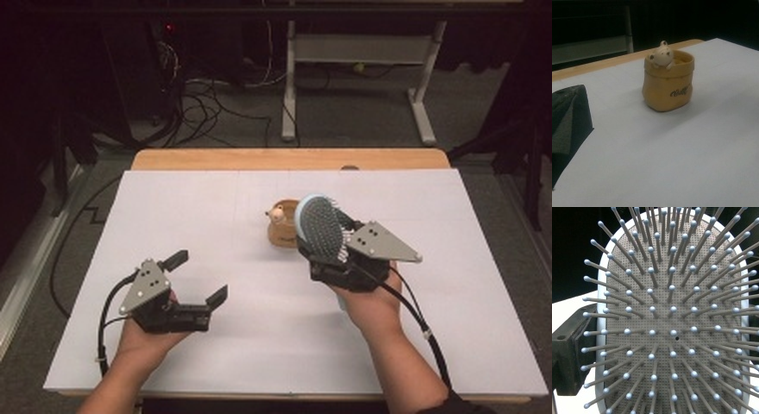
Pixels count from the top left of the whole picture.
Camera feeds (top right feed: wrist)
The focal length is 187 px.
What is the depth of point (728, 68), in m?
0.45
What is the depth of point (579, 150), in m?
0.23
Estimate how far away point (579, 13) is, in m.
1.45
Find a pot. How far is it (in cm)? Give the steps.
Pixel: (668, 81)
Edge pixels: (665, 111), (670, 47)
Apparent size = sqrt((670 - 665)^2 + (111 - 47)^2) = 64 px
Physical size: about 9.7 cm
Distance = focal length * physical size / apparent size = 187 * 9.7 / 64 = 28.3 cm
